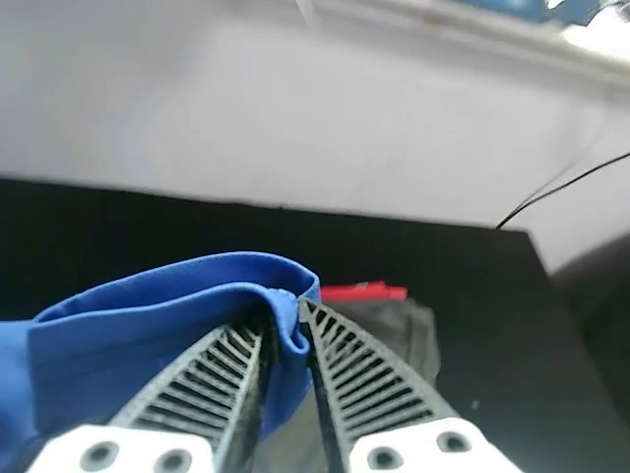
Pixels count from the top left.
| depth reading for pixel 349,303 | 43.7 centimeters |
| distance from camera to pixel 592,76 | 46.8 centimeters |
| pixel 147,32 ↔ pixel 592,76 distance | 44.1 centimeters |
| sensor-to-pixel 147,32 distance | 38.2 centimeters |
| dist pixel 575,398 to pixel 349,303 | 26.2 centimeters |
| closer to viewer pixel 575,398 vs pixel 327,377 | pixel 327,377 |
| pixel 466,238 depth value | 57.9 centimeters |
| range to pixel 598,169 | 58.2 centimeters |
